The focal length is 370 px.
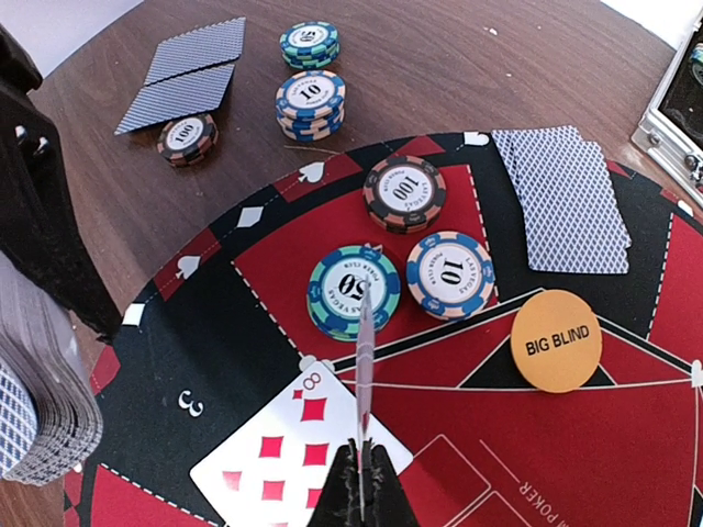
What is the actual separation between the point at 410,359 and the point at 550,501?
96mm

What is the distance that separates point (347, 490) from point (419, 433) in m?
0.087

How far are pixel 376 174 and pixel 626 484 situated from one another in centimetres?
20.2

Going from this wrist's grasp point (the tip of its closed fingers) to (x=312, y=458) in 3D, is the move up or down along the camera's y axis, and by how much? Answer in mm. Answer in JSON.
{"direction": "down", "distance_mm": 31}

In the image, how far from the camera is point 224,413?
0.506ft

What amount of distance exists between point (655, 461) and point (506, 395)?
9.6cm

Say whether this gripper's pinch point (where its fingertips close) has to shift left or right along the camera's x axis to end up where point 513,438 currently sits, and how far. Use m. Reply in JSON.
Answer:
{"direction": "right", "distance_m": 0.067}

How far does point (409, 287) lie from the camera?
0.526ft

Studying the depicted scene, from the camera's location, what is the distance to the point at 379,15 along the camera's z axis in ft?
0.837

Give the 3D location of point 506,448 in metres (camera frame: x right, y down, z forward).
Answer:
(0.065, 0.082, 0.140)

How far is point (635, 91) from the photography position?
0.705ft

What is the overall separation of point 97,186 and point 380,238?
200mm

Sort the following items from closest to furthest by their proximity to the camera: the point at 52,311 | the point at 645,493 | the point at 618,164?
the point at 52,311
the point at 645,493
the point at 618,164

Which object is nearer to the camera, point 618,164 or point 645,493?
point 645,493

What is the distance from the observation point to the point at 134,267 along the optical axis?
18.8cm

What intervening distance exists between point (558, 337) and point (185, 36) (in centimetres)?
36.1

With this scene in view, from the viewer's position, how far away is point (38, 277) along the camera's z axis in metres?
0.068

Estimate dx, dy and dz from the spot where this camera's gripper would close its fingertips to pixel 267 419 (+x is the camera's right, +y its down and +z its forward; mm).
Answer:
(-41, 16, 60)

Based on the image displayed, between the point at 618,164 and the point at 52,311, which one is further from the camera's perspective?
the point at 618,164

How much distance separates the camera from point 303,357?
16.2 cm

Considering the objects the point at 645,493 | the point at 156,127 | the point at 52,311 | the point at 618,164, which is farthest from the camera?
the point at 156,127

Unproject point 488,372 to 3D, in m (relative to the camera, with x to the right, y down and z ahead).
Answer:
(0.058, 0.050, 0.153)

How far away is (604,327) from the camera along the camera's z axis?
155mm

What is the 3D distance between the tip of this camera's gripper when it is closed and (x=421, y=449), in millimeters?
63

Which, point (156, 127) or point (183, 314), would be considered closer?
point (183, 314)

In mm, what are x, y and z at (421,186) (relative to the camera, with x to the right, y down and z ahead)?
(31, -36, 178)

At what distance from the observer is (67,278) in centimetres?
7.6
